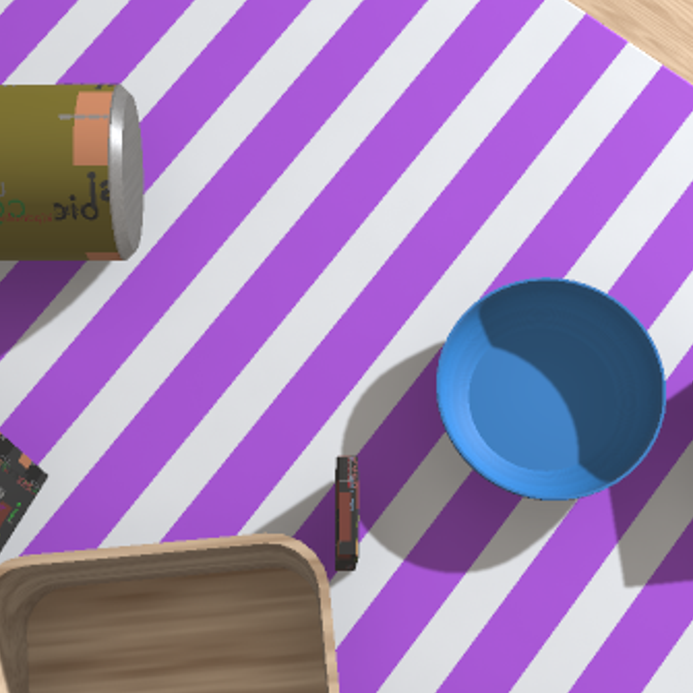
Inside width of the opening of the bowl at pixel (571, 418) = 94 millimetres
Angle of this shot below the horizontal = 74°
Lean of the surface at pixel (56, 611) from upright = 90°
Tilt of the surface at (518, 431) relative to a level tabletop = 0°
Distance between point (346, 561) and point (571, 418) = 124 millimetres
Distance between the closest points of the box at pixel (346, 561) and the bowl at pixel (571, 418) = 41 millimetres
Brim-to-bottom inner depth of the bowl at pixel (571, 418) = 21 millimetres
